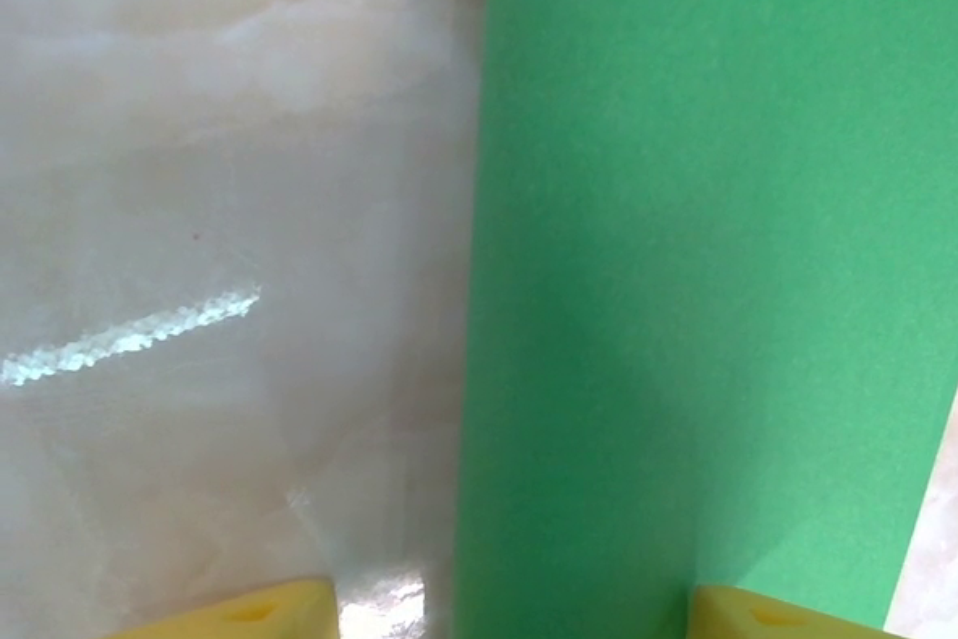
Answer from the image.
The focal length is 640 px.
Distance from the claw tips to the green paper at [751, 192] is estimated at 0.07 metres.
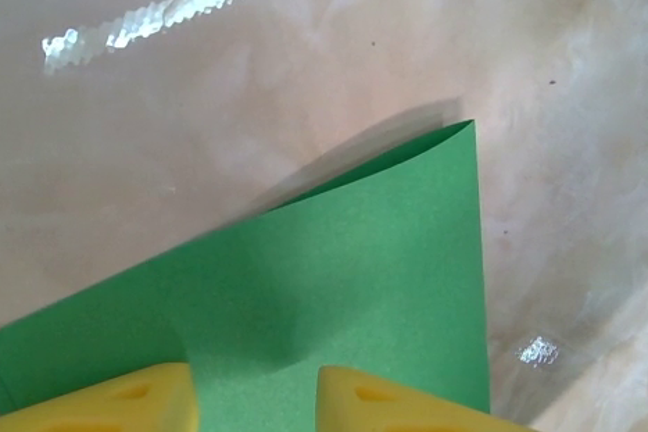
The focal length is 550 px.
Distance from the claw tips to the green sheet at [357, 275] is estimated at 0.03 metres.
